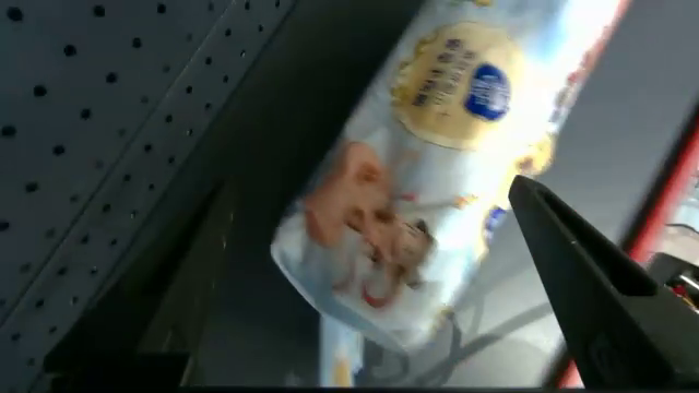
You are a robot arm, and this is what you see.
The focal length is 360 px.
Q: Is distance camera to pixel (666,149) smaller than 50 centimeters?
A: yep
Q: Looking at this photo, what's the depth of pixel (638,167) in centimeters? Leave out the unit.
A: 22
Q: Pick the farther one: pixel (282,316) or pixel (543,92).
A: pixel (282,316)
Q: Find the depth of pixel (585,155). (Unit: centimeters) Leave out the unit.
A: 22
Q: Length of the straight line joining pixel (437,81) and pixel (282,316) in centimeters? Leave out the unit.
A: 20
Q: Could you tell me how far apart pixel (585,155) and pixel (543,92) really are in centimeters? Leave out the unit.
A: 12
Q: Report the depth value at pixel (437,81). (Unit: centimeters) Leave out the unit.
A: 15
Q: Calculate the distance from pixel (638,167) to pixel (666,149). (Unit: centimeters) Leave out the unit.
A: 2
